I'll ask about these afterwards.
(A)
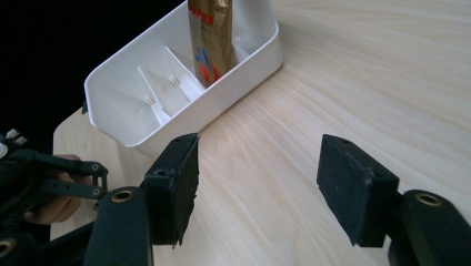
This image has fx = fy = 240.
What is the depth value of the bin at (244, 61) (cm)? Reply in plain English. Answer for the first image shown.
The distance from the camera to the bin at (244, 61) is 26.7 cm.
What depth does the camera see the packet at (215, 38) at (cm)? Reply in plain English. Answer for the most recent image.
Along the camera's viewing axis, the packet at (215, 38) is 26.4 cm out.
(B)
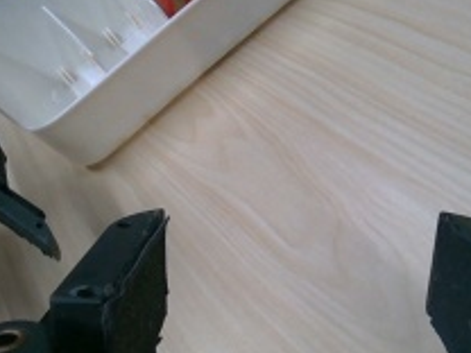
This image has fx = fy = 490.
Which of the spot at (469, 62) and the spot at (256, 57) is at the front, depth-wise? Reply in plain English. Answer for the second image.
Comparing the spot at (469, 62) and the spot at (256, 57), the smaller distance from the camera belongs to the spot at (469, 62).
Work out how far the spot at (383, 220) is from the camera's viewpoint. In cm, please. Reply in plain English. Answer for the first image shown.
The spot at (383, 220) appears at a camera distance of 7.0 cm.
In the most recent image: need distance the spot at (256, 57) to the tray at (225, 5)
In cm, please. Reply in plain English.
The vector from the spot at (256, 57) to the tray at (225, 5) has a length of 3.9 cm.
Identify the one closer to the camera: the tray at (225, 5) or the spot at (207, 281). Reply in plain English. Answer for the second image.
Looking at the tray at (225, 5) and the spot at (207, 281), what sits nearer the lens is the spot at (207, 281).
